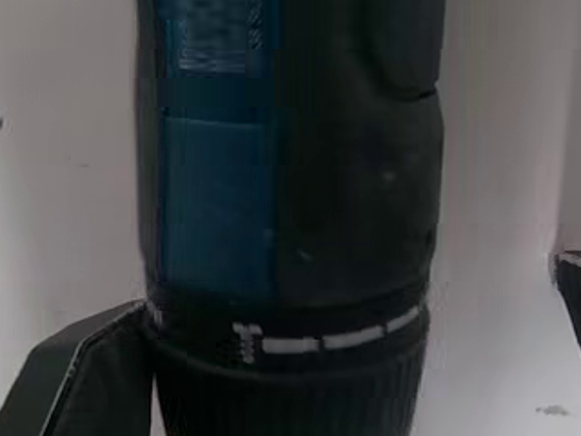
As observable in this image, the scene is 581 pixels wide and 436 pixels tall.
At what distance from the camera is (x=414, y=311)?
86 mm

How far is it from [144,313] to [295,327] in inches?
0.96

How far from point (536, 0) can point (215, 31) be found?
0.139 feet

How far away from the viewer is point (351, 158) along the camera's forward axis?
0.075 m

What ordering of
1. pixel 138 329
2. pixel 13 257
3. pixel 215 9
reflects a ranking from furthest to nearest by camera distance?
pixel 13 257
pixel 138 329
pixel 215 9

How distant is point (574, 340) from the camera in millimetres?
103

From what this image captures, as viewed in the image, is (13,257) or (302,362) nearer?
(302,362)

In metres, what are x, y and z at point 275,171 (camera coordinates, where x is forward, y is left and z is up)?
(0.075, 0.002, 0.005)

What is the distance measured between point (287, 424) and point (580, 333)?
4.5cm

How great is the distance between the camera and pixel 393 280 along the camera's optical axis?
3.21 inches

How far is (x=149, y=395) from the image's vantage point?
0.315 ft

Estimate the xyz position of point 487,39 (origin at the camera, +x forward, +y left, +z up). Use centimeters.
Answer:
(9.1, -2.5, 2.3)

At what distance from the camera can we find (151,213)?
0.272 ft

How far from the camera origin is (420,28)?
3.01 inches

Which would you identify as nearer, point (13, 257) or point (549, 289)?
point (549, 289)

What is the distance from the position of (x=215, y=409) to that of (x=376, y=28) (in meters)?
0.047

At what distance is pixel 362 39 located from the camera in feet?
0.237

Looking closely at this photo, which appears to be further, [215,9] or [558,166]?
[558,166]

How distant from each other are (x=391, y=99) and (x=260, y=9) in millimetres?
17

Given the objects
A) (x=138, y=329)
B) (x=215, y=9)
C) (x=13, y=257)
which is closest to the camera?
(x=215, y=9)

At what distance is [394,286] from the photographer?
0.082 m

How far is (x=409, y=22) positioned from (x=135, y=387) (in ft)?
0.182

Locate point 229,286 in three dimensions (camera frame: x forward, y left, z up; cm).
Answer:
(7.9, 0.7, -0.8)
